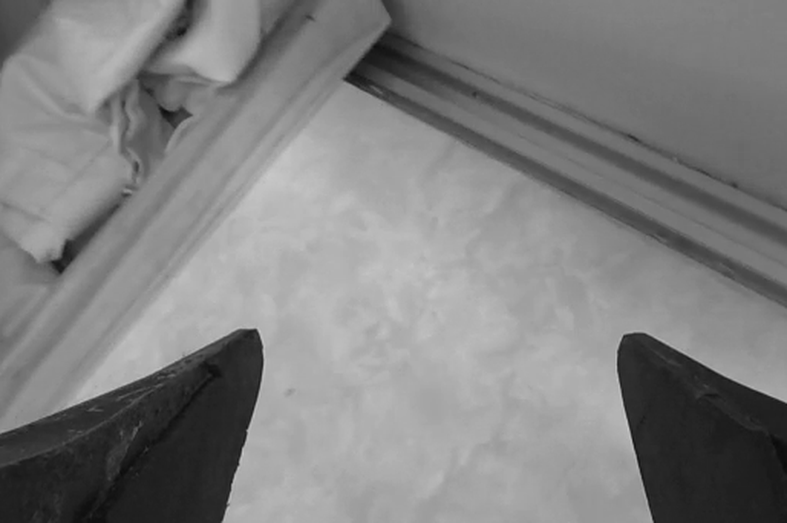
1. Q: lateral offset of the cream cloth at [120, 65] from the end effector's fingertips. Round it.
Roughly 18cm left for the cream cloth at [120, 65].
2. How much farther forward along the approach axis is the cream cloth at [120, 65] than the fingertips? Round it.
The cream cloth at [120, 65]: 21cm.
